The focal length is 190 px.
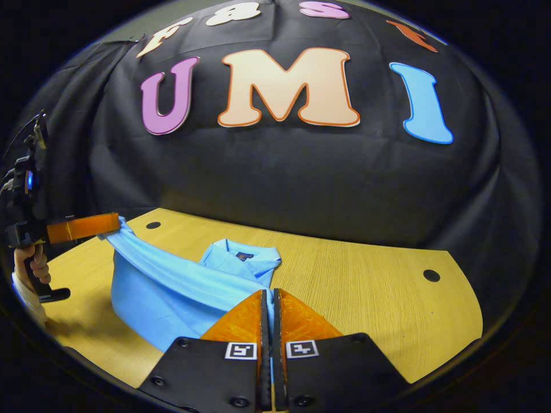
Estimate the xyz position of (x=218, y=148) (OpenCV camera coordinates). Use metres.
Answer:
(-0.152, -0.179, 0.460)

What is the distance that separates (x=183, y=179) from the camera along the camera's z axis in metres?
0.52

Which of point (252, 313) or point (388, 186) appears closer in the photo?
point (252, 313)

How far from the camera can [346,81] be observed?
1.089 feet

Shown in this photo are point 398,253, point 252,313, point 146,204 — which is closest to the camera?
point 252,313

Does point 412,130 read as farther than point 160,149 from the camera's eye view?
No

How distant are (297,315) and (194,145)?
1.724 ft

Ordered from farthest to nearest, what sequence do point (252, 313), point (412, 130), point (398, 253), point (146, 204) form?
point (146, 204), point (398, 253), point (412, 130), point (252, 313)

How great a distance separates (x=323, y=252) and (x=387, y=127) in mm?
399

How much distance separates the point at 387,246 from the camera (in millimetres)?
452

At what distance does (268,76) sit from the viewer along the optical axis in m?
0.36

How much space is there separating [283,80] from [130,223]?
70.8cm

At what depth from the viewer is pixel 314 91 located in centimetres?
36.1

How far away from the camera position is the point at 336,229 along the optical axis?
0.49 meters

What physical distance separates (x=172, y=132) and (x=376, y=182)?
604mm

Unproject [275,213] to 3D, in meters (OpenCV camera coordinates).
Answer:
(-0.001, 0.023, 0.513)

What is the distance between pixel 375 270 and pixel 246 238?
34.7 centimetres

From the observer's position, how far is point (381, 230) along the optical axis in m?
0.46

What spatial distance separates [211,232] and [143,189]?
0.37 metres

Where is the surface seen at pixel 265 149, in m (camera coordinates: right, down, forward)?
(-0.024, -0.163, 0.439)

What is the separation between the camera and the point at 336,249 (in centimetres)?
44.8

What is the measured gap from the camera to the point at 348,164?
1.356ft

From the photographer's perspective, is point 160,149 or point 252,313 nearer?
point 252,313
